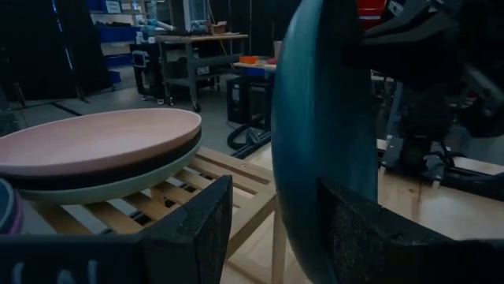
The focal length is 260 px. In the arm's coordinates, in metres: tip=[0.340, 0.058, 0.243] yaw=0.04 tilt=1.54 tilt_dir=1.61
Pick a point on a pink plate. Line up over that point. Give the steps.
Pink plate: pixel (95, 142)
Going straight down, the gripper lands at: (277, 189)
Offset right in the picture ≈ -0.190 m
Offset up in the picture ≈ 0.178 m
Picture right, in the arm's axes = (cos(yaw), sin(yaw)) = (cos(0.04), sin(0.04)) = (0.999, 0.040)
Picture up, in the arm's axes = (-sin(yaw), cos(yaw)) = (-0.040, 0.999)
Move = offset right × picture right + offset up × picture up = -0.190 × (0.999, 0.040) + 0.178 × (-0.040, 0.999) = (-0.197, 0.170) m
Goal = tip + move = (0.340, 0.058) + (-0.197, 0.170) = (0.143, 0.228) m
Length of the move = √((-0.197)² + 0.170²) = 0.260 m
Lined up already (within 0.02 m)? 0.260 ≥ 0.02, so no
